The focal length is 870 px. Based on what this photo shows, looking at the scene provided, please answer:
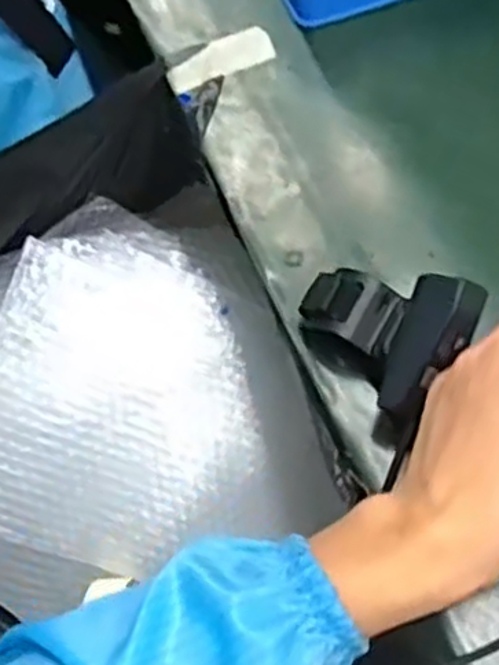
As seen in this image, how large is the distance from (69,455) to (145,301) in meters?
0.109

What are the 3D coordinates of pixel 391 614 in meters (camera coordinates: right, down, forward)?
(0.056, 0.111, 0.325)

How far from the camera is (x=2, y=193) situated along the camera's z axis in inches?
23.99

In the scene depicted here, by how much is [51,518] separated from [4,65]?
1.131 feet

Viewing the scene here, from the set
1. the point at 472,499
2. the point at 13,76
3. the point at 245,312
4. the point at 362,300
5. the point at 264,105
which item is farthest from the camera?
the point at 13,76

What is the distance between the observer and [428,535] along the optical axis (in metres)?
0.333

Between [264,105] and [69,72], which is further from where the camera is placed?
[69,72]

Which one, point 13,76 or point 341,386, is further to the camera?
point 13,76

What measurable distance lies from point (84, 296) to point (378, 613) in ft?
1.000

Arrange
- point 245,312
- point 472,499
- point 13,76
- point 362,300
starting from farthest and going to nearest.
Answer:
point 13,76, point 245,312, point 362,300, point 472,499

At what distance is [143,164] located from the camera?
65.8cm

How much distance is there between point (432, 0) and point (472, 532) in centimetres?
34.3

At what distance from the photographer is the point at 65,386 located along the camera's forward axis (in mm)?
551

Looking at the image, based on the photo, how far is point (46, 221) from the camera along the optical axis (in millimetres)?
665

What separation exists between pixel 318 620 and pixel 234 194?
26.8 centimetres

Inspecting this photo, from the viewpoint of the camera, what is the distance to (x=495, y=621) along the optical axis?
401mm

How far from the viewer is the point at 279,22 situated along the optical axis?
0.551m

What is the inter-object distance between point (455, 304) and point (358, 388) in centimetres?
7.8

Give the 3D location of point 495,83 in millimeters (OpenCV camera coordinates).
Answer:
(142, -140, 518)

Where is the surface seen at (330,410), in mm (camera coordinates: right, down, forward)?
(43, 42, 456)

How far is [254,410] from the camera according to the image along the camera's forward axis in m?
0.579

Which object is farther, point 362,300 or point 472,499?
point 362,300

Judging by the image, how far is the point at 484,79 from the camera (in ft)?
1.703
